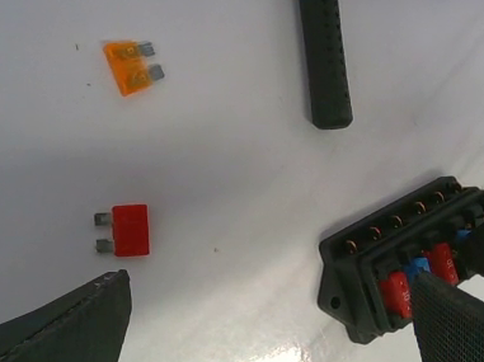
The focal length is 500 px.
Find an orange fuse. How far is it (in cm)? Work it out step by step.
Location: (131, 66)
Edge pixels: (125, 41), (144, 89)
Size in pixels = √((144 − 125)² + (89 − 41)²) = 52 px
Physical size ≈ 1.8 cm
Distance = focal length × physical size / size in pixels = 500 × 1.8 / 52 = 17.3 cm
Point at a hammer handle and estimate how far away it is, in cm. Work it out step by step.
Location: (320, 18)
Edge pixels: (301, 21), (339, 17)
Size in pixels = √((339 − 301)² + (21 − 17)²) = 38 px
Physical size ≈ 1.7 cm
Distance = focal length × physical size / size in pixels = 500 × 1.7 / 38 = 22.4 cm
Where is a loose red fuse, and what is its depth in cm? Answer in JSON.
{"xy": [126, 230], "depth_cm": 18.1}
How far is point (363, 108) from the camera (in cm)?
24.6
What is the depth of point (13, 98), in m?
0.166
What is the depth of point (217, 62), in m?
0.205
